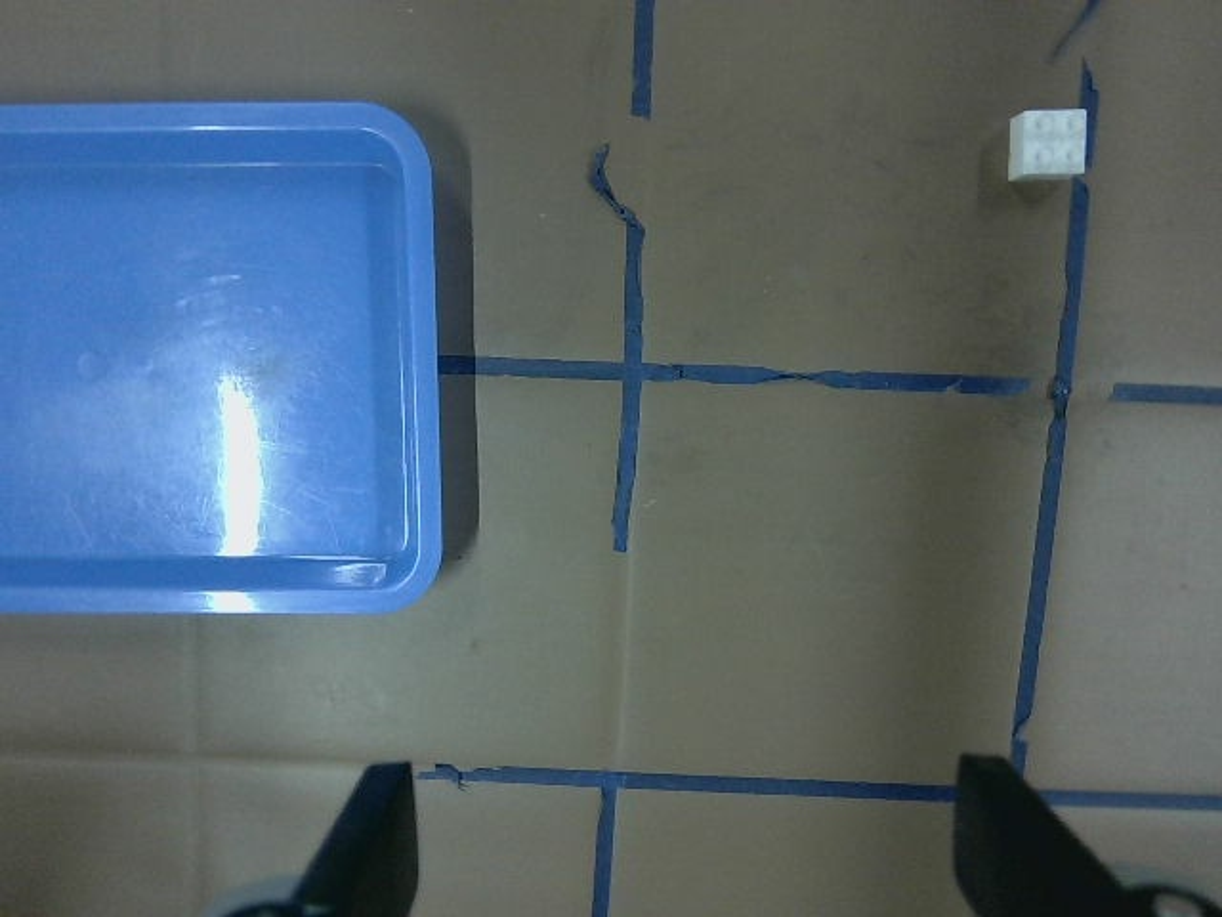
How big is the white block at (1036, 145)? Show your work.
Actual size ≈ 3.6 cm
Edges: (1011, 145), (1085, 145)
Apparent size = 1085 - 1011 = 74 px
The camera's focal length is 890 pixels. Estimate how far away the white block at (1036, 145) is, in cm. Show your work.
Distance = focal length × actual size / apparent size = 890 × 3.6 / 74 = 43.3 cm
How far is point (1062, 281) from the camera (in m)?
0.482
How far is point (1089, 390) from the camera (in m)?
0.490
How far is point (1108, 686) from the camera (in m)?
0.512
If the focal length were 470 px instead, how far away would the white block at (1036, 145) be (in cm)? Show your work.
Distance = focal length × actual size / apparent size = 470 × 3.6 / 74 = 22.9 cm
